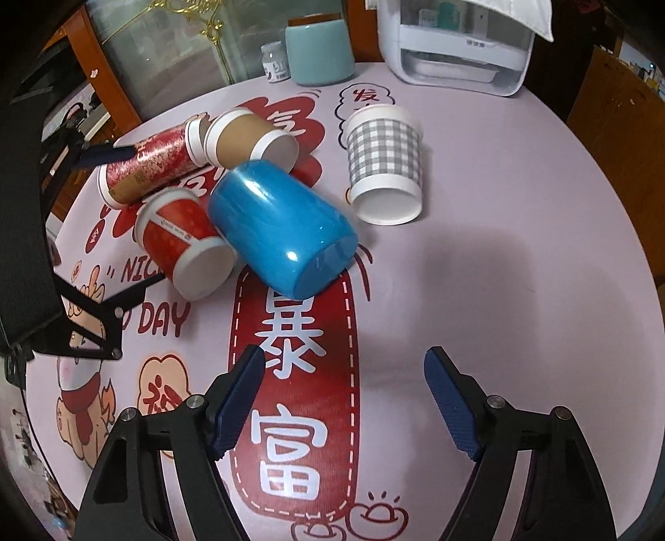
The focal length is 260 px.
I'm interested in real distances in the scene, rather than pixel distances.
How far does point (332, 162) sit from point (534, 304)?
9.25 inches

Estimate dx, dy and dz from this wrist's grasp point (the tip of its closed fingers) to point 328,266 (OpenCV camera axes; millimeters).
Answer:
(-11, -49, 36)

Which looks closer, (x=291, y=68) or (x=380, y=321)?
(x=380, y=321)

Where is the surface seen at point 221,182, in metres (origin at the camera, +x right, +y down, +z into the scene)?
(-0.090, -0.076, 0.162)

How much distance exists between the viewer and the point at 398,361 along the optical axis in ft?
0.538

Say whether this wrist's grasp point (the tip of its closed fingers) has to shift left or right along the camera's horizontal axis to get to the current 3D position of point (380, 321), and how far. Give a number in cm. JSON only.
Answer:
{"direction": "right", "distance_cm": 2.5}

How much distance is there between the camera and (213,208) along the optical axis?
16.6 cm

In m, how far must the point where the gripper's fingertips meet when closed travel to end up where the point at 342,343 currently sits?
0.043

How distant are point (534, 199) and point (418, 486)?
0.289 m

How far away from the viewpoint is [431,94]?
0.302 metres

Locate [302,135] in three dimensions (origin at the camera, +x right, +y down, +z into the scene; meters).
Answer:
(-0.051, -0.183, 0.271)

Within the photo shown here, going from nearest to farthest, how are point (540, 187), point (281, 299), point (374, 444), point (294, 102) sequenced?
point (374, 444)
point (281, 299)
point (540, 187)
point (294, 102)

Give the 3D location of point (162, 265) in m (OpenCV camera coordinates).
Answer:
(-0.128, -0.014, 0.146)

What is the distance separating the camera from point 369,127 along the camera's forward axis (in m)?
0.169

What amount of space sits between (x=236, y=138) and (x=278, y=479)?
28.7 centimetres

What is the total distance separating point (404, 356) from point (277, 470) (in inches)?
4.76

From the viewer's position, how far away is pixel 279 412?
0.512ft

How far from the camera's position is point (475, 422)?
64 millimetres

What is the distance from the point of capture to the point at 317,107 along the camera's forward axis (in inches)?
11.79

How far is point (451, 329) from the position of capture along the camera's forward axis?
0.168m

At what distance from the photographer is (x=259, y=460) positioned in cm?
14.2

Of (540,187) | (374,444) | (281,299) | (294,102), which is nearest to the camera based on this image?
(374,444)

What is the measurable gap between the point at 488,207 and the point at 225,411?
0.830 feet

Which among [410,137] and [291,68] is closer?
[410,137]

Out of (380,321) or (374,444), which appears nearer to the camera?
(374,444)

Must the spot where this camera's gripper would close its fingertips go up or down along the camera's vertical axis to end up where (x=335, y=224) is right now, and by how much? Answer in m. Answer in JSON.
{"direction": "up", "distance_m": 0.073}
